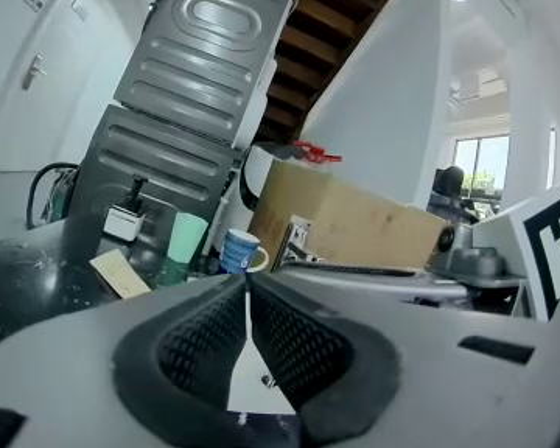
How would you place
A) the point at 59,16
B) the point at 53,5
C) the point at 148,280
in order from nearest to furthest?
the point at 148,280, the point at 53,5, the point at 59,16

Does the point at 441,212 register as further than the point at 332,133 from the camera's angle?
No

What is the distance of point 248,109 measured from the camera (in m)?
0.767

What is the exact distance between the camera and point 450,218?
48.43 inches

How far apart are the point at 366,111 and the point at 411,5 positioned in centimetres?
82.7

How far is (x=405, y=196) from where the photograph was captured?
1037 mm

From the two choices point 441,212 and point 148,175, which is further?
point 441,212

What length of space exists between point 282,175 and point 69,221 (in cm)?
70.6

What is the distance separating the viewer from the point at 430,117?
95.0 cm

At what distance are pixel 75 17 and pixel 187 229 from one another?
2590 mm

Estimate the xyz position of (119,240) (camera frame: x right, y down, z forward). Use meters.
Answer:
(-0.319, 0.048, 0.417)

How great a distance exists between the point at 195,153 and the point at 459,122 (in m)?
8.154

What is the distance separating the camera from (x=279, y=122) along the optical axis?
2.252m

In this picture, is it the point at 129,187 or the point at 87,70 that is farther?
the point at 87,70

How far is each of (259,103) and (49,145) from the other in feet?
8.363

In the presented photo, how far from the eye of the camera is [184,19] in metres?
0.582

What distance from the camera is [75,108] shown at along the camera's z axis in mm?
1850

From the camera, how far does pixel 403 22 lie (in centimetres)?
113.6

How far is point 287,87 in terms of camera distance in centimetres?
195.1

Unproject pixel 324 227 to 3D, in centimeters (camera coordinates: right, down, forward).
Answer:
(11.8, 1.2, 63.9)

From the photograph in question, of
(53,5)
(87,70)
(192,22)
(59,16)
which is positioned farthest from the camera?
(87,70)

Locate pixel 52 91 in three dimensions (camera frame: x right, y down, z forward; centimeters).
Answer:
(-218.9, -114.7, 137.4)

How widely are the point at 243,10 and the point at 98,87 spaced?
9.033 ft
